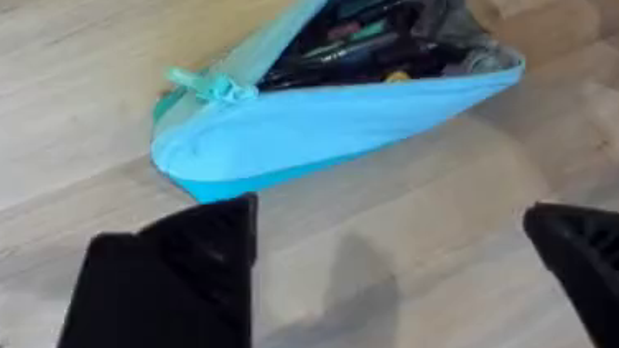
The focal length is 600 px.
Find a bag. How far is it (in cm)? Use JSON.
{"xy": [241, 136], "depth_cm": 33.8}
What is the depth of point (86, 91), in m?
0.389
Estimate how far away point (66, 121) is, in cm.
38.3
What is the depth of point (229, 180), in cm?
37.0
